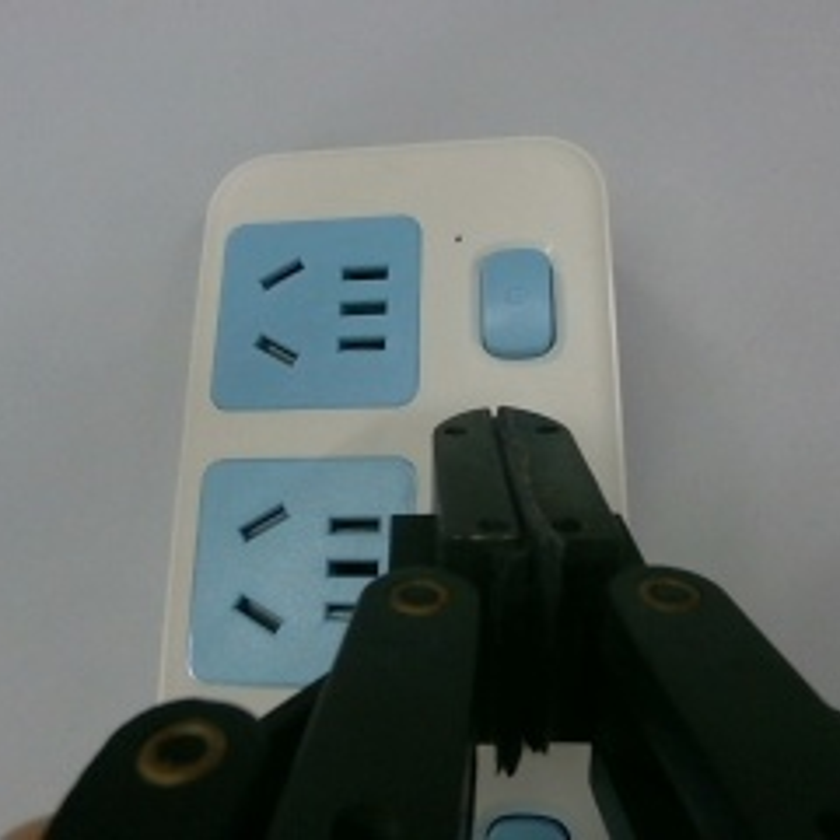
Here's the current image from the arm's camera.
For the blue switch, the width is 1.2 cm.
